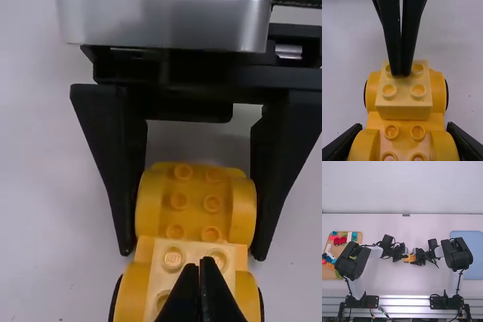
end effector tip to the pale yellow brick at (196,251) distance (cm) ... 1.2
